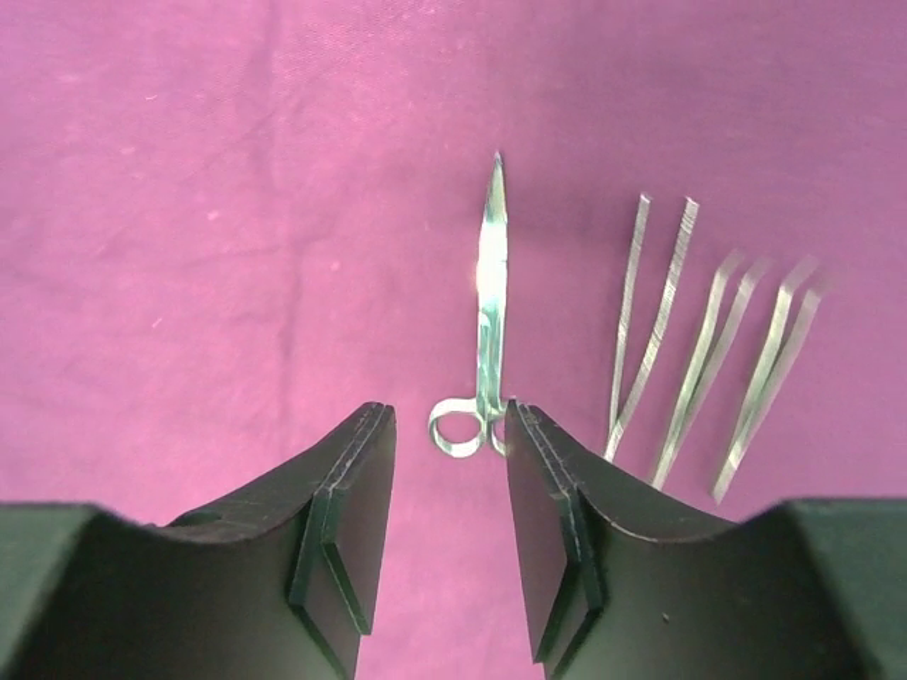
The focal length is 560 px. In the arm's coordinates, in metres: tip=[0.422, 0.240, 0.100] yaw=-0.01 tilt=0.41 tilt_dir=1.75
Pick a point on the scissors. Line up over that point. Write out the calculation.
Scissors: at (486, 407)
Going straight down, the gripper lands at: (459, 290)
Gap right in the picture ≈ 0.014 m
Gap up in the picture ≈ -0.055 m
Picture right, in the arm's axes = (cos(yaw), sin(yaw)) = (cos(-0.01), sin(-0.01)) = (1.000, -0.010)
Picture up, in the arm's axes = (-sin(yaw), cos(yaw)) = (0.010, 1.000)
Move = gap right · picture right + gap up · picture up = 0.014 · (1.000, -0.010) + (-0.055) · (0.010, 1.000) = (0.013, -0.055) m
New position = tip + move = (0.422, 0.240) + (0.013, -0.055) = (0.435, 0.185) m
Distance to move = √(0.013² + (-0.055)²) = 0.057 m
Lined up already (within 0.02 m)? 0.057 ≥ 0.02, so no
